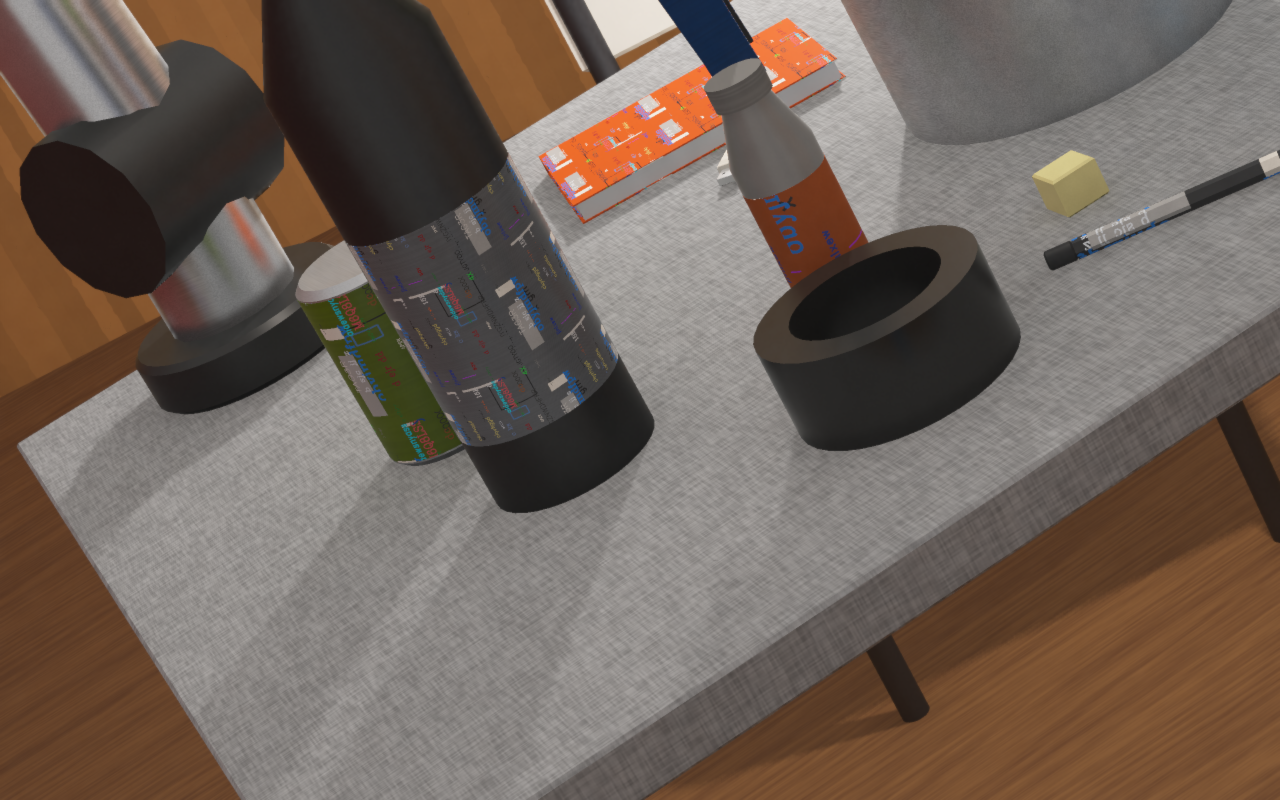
need width of the roll of tape seen at (892, 354)
Reply in plain English.
It measures about 0.1 m.

quick check: the book seen at (676, 125) or the roll of tape seen at (892, 354) closer to cam? Reply in plain English.
The roll of tape is the nearer one.

Does the block seen at (1070, 183) measure wider than 0.07 m across? Write 1 for yes and 0 for no.
0

Does the bottle seen at (782, 173) have a width larger than 0.02 m? Write 1 for yes and 0 for no.
1

how long the bottle seen at (782, 173) is? Reply in plain English.
Estimated 0.1 m.

